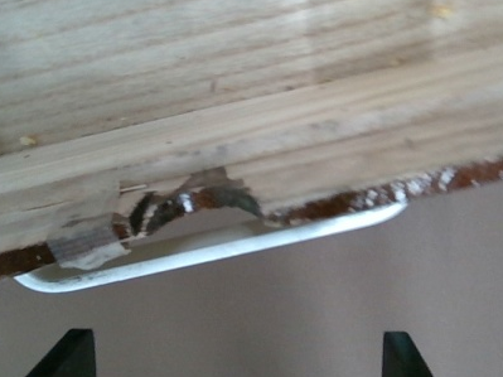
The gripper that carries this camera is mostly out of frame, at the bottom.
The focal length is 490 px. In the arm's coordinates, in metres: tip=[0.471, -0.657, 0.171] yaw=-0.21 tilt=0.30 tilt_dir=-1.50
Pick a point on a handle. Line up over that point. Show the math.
Handle: at (246, 238)
Spot straight below the gripper: (229, 170)
Error right in the image: about 0.006 m
Error up in the image: about 0.022 m (measured in the arm's xy plane; from this camera angle, the point appears below the landing spot)
Image right, in the arm's axes = (cos(yaw), sin(yaw)) = (cos(-0.21), sin(-0.21)) = (0.978, -0.208)
Image up, in the arm's axes = (-sin(yaw), cos(yaw)) = (0.208, 0.978)
Move = error right * image right + error up * image up = 0.006 * (0.978, -0.208) + 0.022 * (0.208, 0.978) = (0.010, 0.020) m
Target = tip + move = (0.471, -0.657) + (0.010, 0.020) = (0.481, -0.637) m
Distance to move = sqrt(0.010^2 + 0.020^2) = 0.022 m
Already lined up (within 0.02 m)? 0.022 >= 0.02, so no
